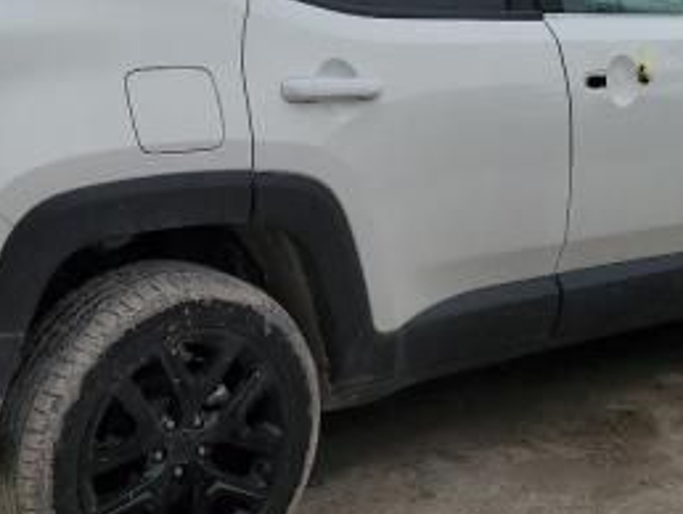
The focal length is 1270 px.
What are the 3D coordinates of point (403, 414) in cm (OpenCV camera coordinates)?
(19, 48, 397)

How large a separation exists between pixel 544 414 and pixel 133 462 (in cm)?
165

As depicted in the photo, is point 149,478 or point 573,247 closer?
point 149,478

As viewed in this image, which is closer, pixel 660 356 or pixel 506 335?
pixel 506 335

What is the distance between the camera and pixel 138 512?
9.05 feet

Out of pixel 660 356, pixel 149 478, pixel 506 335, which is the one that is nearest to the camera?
pixel 149 478

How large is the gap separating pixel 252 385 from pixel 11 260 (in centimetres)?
66

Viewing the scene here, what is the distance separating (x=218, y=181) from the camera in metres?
2.67

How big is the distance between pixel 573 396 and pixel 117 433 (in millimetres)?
1873

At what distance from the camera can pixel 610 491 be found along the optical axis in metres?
3.49

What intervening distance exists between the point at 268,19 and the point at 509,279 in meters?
1.01

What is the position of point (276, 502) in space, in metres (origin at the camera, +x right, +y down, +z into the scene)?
(-0.15, 0.56, 2.95)

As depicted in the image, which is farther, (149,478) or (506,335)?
(506,335)

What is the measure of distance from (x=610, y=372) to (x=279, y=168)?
1.97m

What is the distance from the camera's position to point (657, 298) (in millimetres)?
3708

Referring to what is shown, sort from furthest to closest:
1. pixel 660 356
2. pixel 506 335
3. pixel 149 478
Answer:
pixel 660 356
pixel 506 335
pixel 149 478

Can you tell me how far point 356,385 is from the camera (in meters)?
3.12

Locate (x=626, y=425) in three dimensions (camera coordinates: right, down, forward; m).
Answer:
(0.85, 0.50, 3.93)

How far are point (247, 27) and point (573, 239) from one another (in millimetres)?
1162

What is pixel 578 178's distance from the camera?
3.35m

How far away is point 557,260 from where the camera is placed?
342 cm

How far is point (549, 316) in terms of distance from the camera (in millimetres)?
3437

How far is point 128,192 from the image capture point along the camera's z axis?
254 cm
